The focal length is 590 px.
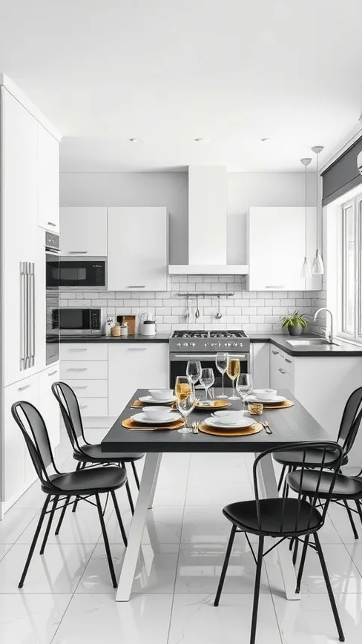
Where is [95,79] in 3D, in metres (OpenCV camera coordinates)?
(-0.54, -1.52, 3.75)

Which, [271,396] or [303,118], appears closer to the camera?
[271,396]

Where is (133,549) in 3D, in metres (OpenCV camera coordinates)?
(-0.22, 1.04, 2.70)

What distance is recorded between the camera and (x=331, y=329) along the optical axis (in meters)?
5.57

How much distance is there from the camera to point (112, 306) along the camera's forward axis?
22.2ft

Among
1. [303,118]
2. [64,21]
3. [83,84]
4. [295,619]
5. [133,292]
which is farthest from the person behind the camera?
[133,292]

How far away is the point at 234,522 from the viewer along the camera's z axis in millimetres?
2477

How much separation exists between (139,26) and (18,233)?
1.54m

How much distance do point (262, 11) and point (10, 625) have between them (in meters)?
2.99

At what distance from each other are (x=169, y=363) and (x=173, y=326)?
0.82 meters

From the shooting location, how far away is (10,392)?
3769 millimetres

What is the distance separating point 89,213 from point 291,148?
7.22ft

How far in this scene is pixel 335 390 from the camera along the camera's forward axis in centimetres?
480

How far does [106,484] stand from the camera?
2.92 meters

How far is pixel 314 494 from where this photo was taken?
2.62 metres

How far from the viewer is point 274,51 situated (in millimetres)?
3323

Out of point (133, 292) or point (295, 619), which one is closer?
point (295, 619)

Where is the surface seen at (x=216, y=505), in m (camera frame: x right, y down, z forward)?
(0.24, 1.21, 3.88)

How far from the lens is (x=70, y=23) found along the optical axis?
9.87 feet

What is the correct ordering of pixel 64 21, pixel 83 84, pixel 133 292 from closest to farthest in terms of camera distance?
1. pixel 64 21
2. pixel 83 84
3. pixel 133 292

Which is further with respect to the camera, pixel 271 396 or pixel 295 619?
pixel 271 396

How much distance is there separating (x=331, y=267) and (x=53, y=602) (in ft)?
14.4

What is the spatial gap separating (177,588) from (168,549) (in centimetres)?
44
